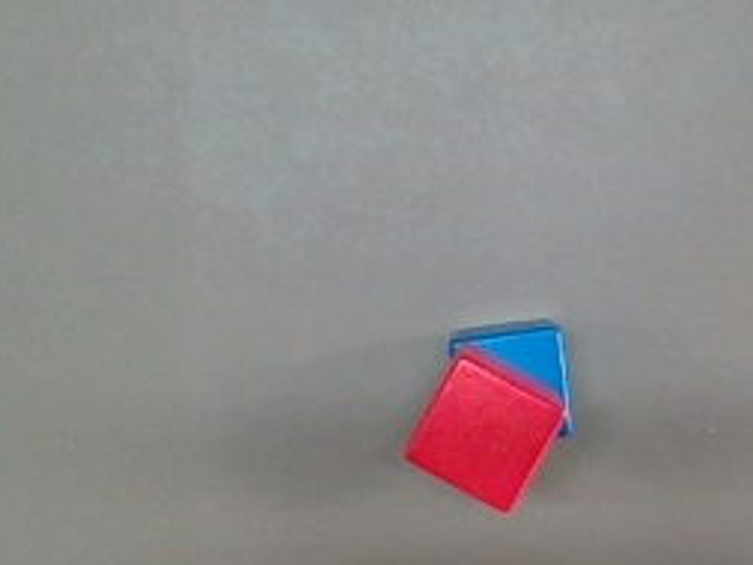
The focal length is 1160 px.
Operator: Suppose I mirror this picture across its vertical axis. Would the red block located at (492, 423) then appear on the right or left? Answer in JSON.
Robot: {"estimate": "left"}
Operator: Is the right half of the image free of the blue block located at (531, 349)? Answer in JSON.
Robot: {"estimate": "no"}
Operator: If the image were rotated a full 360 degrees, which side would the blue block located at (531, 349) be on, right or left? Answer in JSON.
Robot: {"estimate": "right"}
